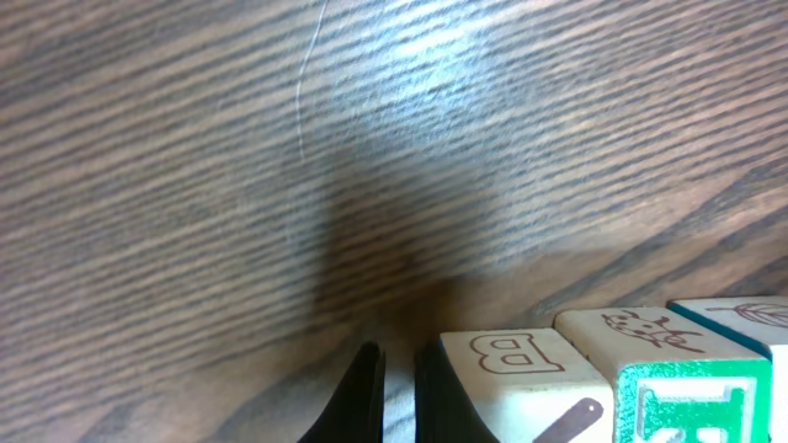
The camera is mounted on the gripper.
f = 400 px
Q1. how much to nudge the hand left or right for the animal block @ (691,380)
In inches, please. Just the number. Count right as positive.
A1. 2.2

